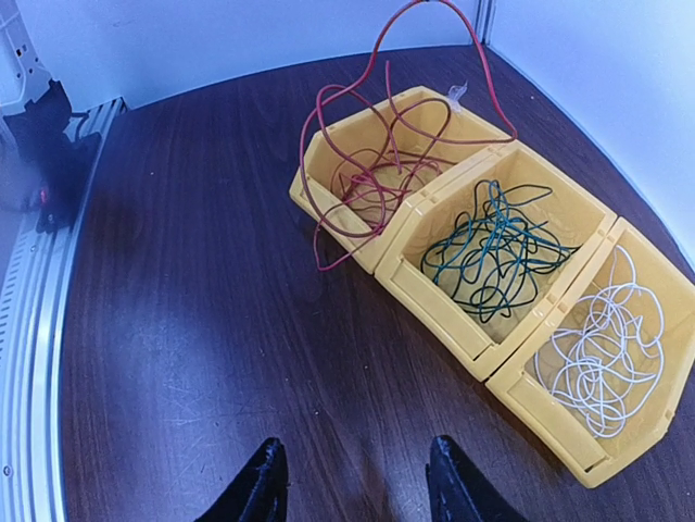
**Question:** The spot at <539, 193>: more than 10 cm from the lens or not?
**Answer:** Yes.

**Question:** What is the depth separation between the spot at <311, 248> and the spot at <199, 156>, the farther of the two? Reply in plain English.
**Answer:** Something like 8.6 cm.

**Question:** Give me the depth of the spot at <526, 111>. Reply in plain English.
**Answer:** Approximately 47.2 cm.

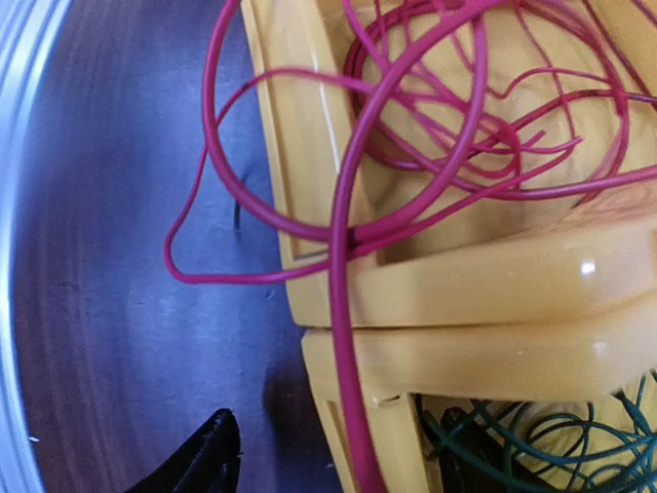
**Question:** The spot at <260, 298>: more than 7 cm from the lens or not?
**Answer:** Yes.

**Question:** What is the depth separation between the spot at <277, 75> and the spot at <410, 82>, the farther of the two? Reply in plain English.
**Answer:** Something like 3.0 cm.

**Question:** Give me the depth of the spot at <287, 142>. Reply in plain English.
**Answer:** Approximately 7.8 cm.

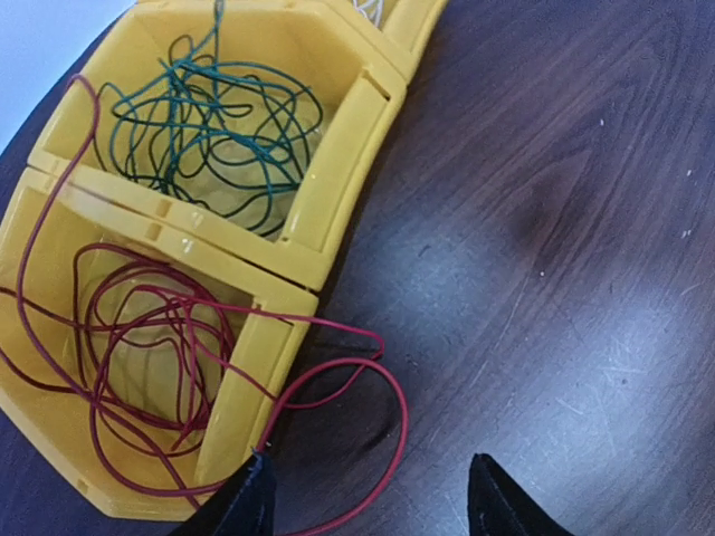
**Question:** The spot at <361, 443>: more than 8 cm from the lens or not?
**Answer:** Yes.

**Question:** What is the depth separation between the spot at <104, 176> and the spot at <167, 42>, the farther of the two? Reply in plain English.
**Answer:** Something like 5.4 cm.

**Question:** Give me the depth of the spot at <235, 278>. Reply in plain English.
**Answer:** Approximately 14.0 cm.

